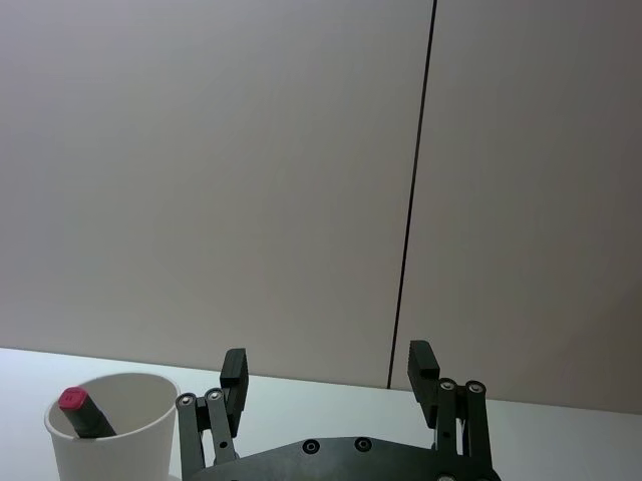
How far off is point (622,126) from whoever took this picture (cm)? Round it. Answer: That's 45 cm.
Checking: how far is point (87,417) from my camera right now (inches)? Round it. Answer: Estimated at 9 in.
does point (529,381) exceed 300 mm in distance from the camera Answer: Yes
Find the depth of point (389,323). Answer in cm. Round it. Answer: Estimated at 53 cm.
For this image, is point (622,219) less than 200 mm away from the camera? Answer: No
